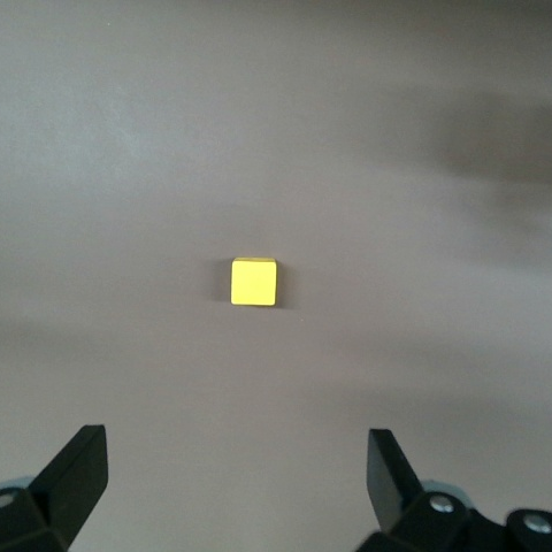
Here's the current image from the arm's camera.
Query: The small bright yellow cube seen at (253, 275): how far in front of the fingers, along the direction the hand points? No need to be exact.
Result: 13 inches.
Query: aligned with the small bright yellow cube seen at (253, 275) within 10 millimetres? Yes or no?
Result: No.
